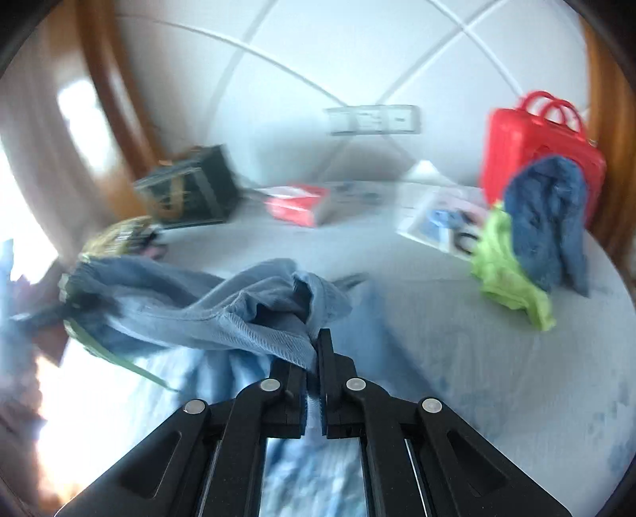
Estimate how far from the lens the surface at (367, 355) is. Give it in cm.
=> 29.8
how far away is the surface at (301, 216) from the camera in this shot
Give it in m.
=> 0.492
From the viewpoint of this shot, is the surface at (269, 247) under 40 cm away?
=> No
